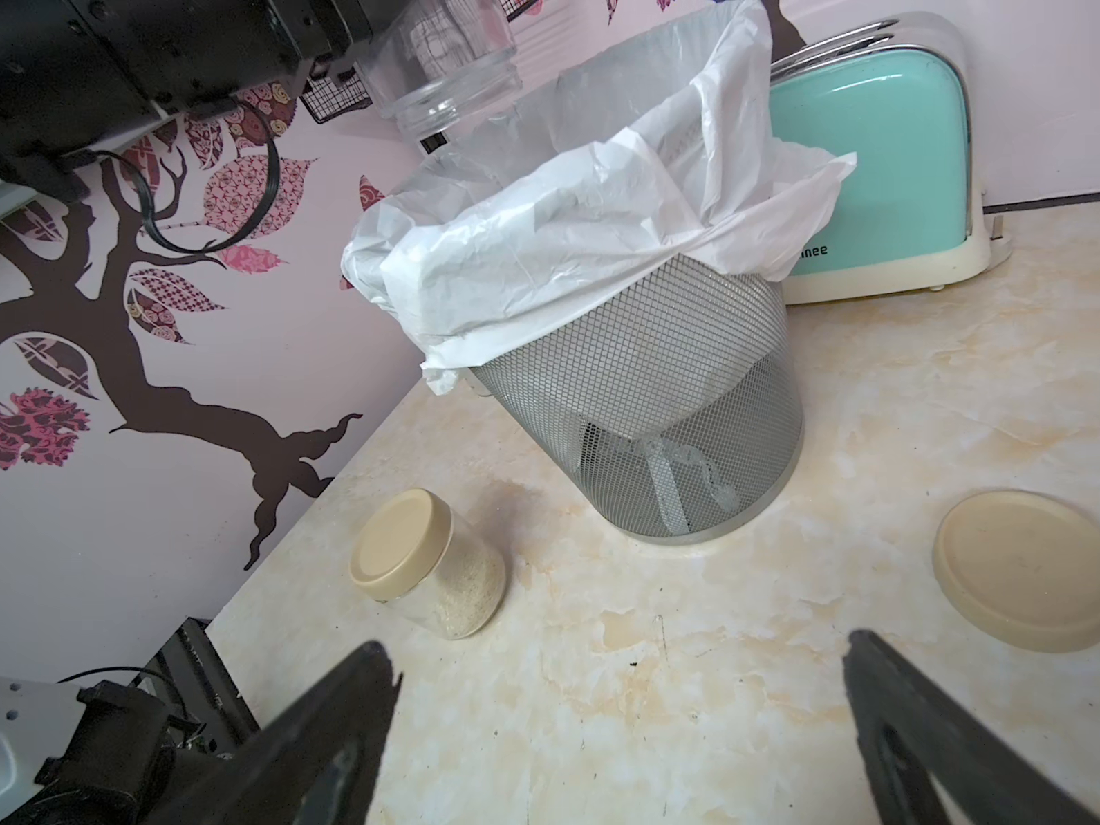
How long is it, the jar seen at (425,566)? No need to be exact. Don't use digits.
thirteen centimetres

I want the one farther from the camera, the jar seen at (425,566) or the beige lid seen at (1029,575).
the jar

